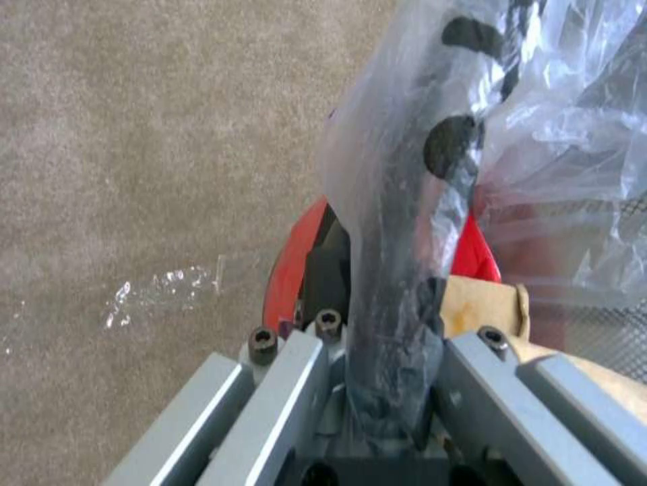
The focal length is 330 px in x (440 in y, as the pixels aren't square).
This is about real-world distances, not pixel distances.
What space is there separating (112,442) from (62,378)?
8.3 centimetres

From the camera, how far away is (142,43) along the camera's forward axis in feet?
1.65

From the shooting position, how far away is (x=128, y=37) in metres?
0.50

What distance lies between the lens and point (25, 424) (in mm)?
372

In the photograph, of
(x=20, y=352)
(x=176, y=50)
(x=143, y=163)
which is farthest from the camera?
(x=176, y=50)

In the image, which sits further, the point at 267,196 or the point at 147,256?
the point at 267,196

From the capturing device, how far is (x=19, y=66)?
44.4 cm

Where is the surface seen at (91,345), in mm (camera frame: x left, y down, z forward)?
(287, 96, 406)

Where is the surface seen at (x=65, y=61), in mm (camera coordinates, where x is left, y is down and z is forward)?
(364, -193, 463)

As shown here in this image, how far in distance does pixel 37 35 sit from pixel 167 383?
40.7 centimetres

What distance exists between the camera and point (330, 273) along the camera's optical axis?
117 mm

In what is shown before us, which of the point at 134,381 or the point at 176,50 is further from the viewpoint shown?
the point at 176,50

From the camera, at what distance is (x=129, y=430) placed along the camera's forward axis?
0.40m

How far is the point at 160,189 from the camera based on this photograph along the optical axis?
0.47 m

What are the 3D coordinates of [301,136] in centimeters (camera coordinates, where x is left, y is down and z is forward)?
(3.5, -13.4, 55.4)

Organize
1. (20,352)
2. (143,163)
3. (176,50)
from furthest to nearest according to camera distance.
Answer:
(176,50) → (143,163) → (20,352)

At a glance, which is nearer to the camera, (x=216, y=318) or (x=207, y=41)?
(x=216, y=318)

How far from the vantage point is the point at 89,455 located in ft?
1.26

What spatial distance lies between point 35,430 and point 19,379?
1.93 inches

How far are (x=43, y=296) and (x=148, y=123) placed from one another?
8.50 inches

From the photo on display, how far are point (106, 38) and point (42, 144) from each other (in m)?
0.15

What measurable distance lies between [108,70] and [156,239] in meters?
0.20

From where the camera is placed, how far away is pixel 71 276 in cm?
41.4
